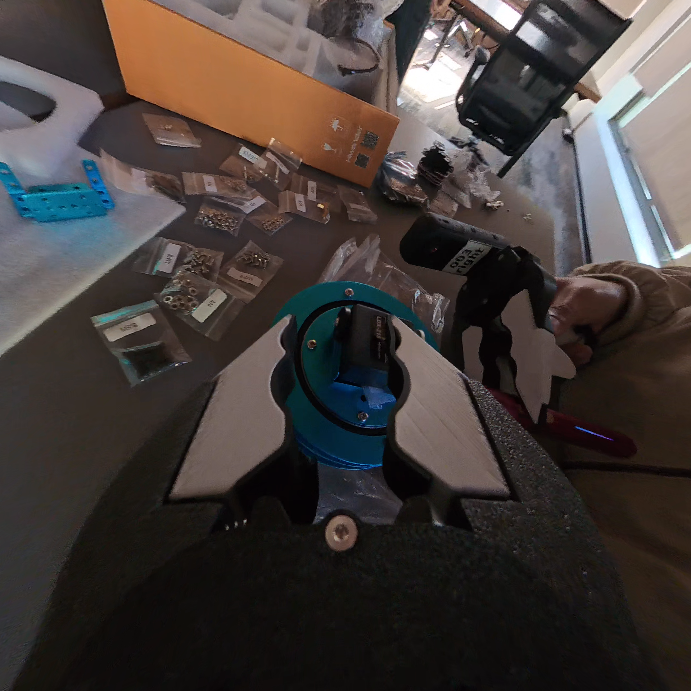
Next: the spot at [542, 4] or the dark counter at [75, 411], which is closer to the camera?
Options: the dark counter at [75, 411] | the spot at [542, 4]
the dark counter at [75, 411]

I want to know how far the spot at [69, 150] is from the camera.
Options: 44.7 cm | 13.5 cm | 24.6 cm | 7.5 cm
24.6 cm

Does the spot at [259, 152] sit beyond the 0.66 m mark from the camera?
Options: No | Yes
No

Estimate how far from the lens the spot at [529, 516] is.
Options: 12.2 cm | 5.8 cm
5.8 cm

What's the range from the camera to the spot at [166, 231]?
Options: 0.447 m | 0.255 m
0.255 m

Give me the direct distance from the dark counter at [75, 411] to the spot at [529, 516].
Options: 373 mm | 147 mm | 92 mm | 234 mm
234 mm

